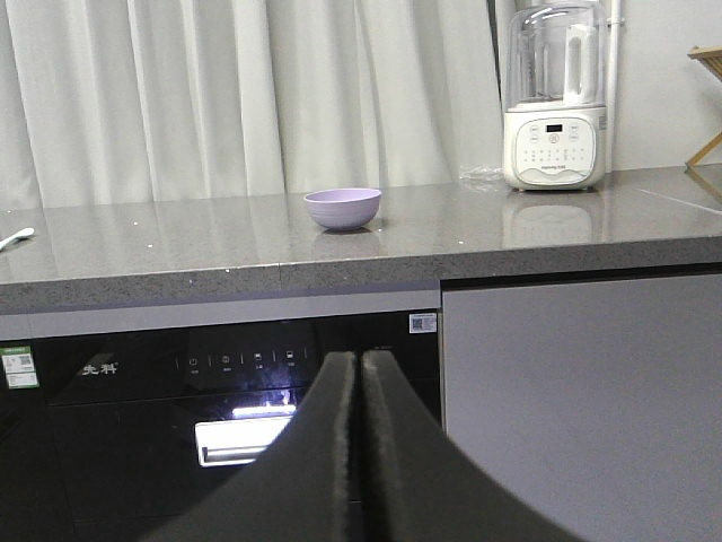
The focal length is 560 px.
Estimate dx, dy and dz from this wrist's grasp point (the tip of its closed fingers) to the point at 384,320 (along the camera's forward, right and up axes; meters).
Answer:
(0.700, 0.034, -0.068)

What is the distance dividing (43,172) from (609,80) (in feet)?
4.465

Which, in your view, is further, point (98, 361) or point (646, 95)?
point (646, 95)

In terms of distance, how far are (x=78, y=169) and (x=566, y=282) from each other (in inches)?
45.93

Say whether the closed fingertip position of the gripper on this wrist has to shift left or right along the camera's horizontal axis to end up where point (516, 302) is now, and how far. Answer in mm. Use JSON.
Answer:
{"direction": "right", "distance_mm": 222}

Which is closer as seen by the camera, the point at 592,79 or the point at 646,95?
the point at 592,79

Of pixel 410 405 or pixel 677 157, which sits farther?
pixel 677 157

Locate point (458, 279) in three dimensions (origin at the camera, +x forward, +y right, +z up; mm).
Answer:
(811, 140, -38)

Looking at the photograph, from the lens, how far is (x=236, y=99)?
135.5 cm

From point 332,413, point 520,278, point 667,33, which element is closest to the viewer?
point 332,413

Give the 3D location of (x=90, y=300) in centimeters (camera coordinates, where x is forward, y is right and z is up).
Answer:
(78.3, -37.2, -6.6)

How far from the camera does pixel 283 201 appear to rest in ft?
4.170

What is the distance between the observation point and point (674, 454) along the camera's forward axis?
88.8cm

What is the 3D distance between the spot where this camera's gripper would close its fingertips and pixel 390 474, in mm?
46

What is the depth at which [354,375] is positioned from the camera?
0.343ft

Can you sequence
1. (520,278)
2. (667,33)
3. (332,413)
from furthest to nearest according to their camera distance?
(667,33) → (520,278) → (332,413)

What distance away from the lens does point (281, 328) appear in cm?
82.0

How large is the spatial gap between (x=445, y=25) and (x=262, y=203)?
601mm

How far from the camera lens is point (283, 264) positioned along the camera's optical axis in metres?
0.775

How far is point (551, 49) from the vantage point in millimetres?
1168

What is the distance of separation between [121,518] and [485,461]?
0.581 meters

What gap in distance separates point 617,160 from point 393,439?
1471 millimetres

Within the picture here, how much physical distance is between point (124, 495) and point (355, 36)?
1055mm

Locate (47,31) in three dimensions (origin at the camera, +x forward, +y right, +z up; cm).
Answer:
(130.3, -71.6, 50.9)

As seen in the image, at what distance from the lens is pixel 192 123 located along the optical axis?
1371 mm

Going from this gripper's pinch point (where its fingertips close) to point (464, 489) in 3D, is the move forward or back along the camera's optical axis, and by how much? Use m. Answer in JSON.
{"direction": "back", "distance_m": 0.049}

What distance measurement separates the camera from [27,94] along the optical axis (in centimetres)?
132.7
